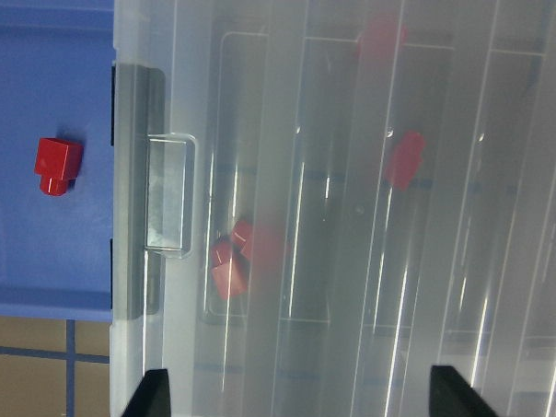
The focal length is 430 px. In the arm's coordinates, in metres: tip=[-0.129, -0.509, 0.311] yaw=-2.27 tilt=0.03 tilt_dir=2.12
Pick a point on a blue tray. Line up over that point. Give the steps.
Blue tray: pixel (41, 55)
Spot straight below the gripper: (279, 235)
Gap right in the picture ≈ -0.241 m
Gap up in the picture ≈ 0.193 m
Picture right, in the arm's axes = (cos(yaw), sin(yaw)) = (cos(-2.27), sin(-2.27)) = (-0.644, -0.765)
Picture up, in the arm's axes = (-sin(yaw), cos(yaw)) = (0.765, -0.644)
Move = gap right × picture right + gap up × picture up = -0.241 × (-0.644, -0.765) + 0.193 × (0.765, -0.644) = (0.303, 0.060) m
Goal = tip + move = (-0.129, -0.509) + (0.303, 0.060) = (0.174, -0.449) m
Distance to move = √(0.303² + 0.060²) = 0.309 m
Lined up already (within 0.02 m)? 0.309 ≥ 0.02, so no
